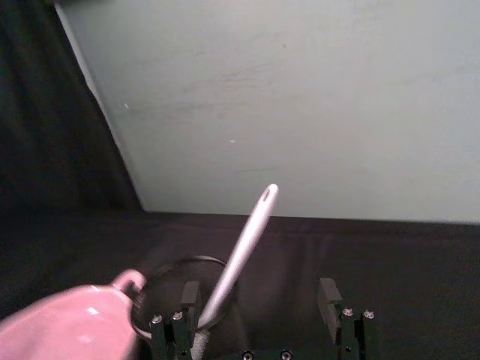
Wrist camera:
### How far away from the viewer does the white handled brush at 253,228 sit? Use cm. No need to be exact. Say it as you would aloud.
Twenty-two centimetres

